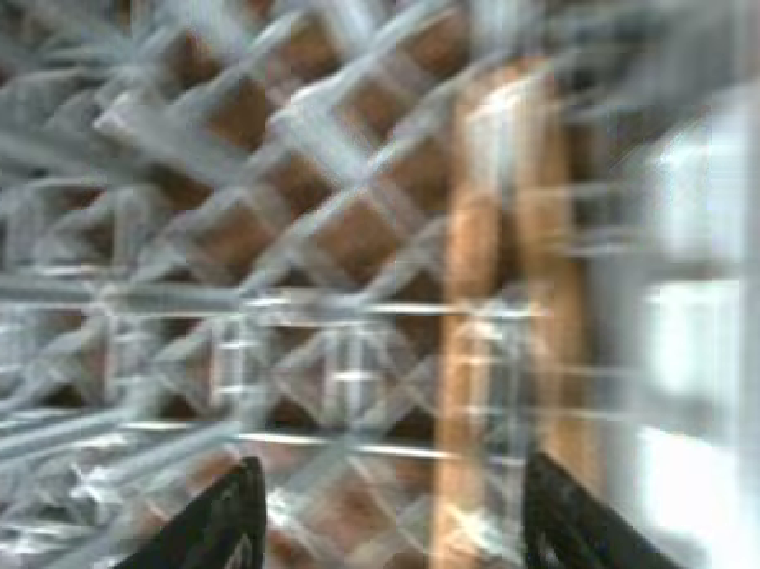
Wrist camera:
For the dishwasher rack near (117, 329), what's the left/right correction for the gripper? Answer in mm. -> The sideways correction needed to align the end effector with the dishwasher rack near (117, 329) is 124 mm left.
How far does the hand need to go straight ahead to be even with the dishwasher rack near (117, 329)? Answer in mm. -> Measured along the approach axis, the fingertips are short of the dishwasher rack near (117, 329) by 134 mm.
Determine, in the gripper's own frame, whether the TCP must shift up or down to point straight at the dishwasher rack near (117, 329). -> In the tool frame, the vertical direction toward the dishwasher rack near (117, 329) is down.
